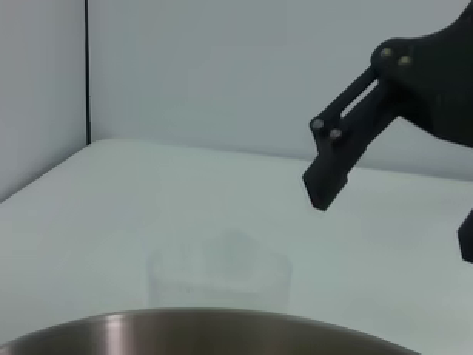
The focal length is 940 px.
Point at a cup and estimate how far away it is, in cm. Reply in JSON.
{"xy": [219, 272], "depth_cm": 62.2}
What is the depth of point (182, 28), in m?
0.823
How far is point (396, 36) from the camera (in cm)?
76.1
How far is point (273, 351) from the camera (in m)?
0.389
